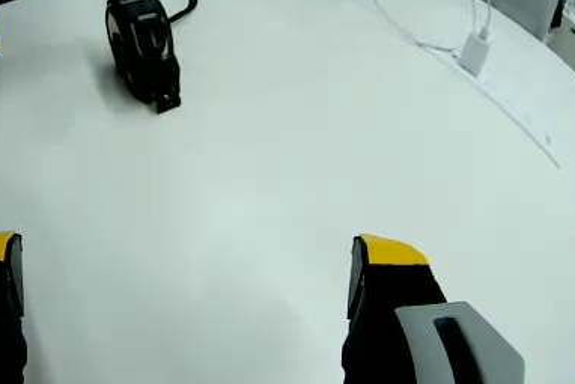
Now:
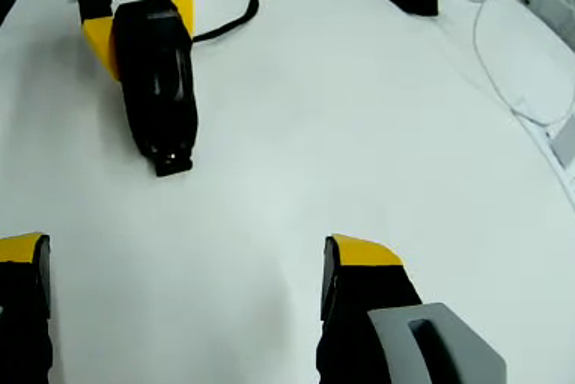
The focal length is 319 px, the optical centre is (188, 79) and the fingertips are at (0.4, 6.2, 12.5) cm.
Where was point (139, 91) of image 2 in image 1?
[133, 54]
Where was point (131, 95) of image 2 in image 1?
[130, 56]
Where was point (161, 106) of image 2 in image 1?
[155, 58]
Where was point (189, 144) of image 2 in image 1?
[176, 88]
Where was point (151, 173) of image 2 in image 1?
[152, 112]
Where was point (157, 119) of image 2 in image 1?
[150, 73]
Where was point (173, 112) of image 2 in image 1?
[163, 62]
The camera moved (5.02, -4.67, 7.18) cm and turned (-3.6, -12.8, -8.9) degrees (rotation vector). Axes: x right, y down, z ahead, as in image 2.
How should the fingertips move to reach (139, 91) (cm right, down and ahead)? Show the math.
Match in image 1: (133, 54)
Lens distortion: small
Corrected for the turn = (133, 54) rotated by (3.6, 12.8, 8.9) degrees = (210, 31)
Shift in x = 210 − 139 = 71 px
Pixels from centre = 210 − 188 = 22 px
Depth = (focal length × move right − pixels from centre × move ahead) ÷ shift = (319 × 5.02 − 22 × 7.18) ÷ 71 = (1601.38 − 157.96) ÷ 71 = 1443.42 ÷ 71 = 20.3 cm
Right of the camera = (x − centre x) × depth ÷ focal length = (139 − 188) × 20.3 ÷ 319 = -3.1 cm
Down from the camera = (y − centre y) × depth ÷ focal length = (91 − 79) × 20.3 ÷ 319 = 0.8 cm
Offset = (right, down, depth) − fingertips = (-3.1, 0.8, 20.3) − (0.4, 6.2, 12.5) = (-3.5, -5.4, 7.8) cm
If I closed now, would that point be between the fingertips? no
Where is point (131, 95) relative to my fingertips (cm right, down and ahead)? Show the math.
Match in image 1: (130, 56)
Lens distortion: small
Corrected for the turn = (130, 56) rotated by (3.6, 12.8, 8.9) degrees = (207, 33)
Shift in x = 207 − 131 = 76 px
Pixels from centre = 207 − 188 = 19 px
Depth = (focal length × move right − pixels from centre × move ahead) ÷ shift = (319 × 5.02 − 19 × 7.18) ÷ 76 = (1601.38 − 136.42) ÷ 76 = 1464.96 ÷ 76 = 19.3 cm
Right of the camera = (x − centre x) × depth ÷ focal length = (131 − 188) × 19.3 ÷ 319 = -3.4 cm
Down from the camera = (y − centre y) × depth ÷ focal length = (95 − 79) × 19.3 ÷ 319 = 1.0 cm
Offset = (right, down, depth) − fingertips = (-3.4, 1.0, 19.3) − (0.4, 6.2, 12.5) = (-3.8, -5.2, 6.8) cm
If I closed now, would that point be between the fingertips? no
